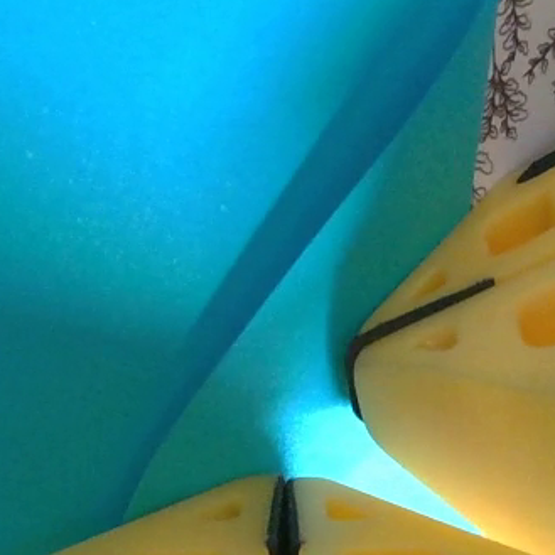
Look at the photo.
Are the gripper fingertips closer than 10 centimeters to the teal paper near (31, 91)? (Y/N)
Y

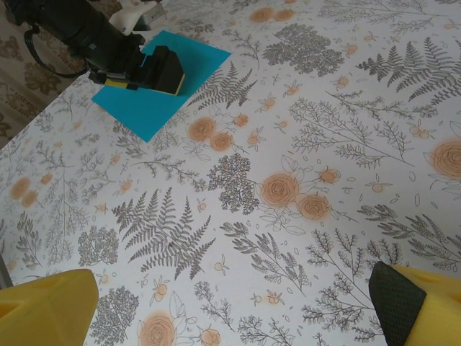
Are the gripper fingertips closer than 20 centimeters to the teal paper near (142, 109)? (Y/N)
N

